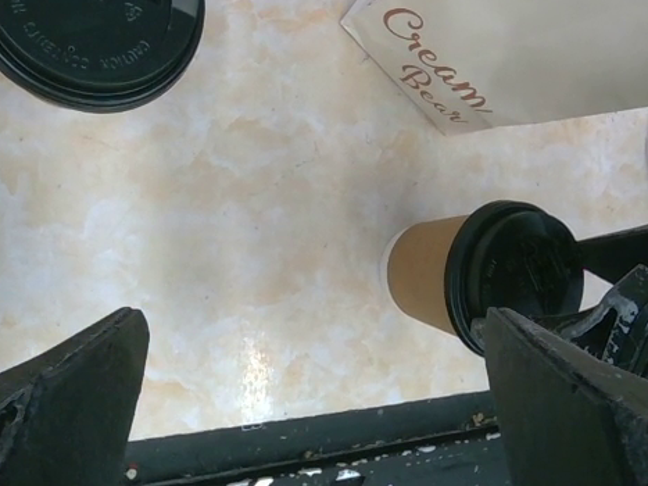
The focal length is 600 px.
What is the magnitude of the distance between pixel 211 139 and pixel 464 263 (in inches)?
6.19

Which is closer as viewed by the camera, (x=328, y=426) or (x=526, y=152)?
(x=328, y=426)

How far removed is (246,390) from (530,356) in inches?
10.37

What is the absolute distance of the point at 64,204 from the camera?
1.010ft

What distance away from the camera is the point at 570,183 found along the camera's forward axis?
487mm

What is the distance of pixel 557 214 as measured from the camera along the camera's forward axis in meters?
0.481

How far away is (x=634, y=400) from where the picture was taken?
0.292 ft

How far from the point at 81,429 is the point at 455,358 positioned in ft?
1.178

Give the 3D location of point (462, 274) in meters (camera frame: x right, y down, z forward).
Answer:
(0.073, 0.017, 0.318)

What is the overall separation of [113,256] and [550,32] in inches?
9.81

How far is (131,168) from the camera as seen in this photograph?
1.060 feet

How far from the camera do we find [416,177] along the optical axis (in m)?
0.414

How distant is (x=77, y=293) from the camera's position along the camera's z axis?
0.312 metres

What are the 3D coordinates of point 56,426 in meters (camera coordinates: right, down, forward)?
(-0.044, 0.030, 0.097)

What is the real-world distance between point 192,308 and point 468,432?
23.4 centimetres

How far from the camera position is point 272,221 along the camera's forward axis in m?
0.364

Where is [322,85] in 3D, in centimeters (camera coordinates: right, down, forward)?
(-0.1, -9.9, 37.8)

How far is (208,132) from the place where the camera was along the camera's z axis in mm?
343

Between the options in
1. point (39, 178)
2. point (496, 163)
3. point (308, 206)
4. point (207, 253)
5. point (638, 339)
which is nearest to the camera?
point (638, 339)

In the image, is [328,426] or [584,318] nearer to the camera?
[584,318]

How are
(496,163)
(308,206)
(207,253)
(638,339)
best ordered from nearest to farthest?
1. (638,339)
2. (207,253)
3. (308,206)
4. (496,163)

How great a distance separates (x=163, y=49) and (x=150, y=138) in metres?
0.104

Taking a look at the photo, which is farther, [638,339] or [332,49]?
[332,49]
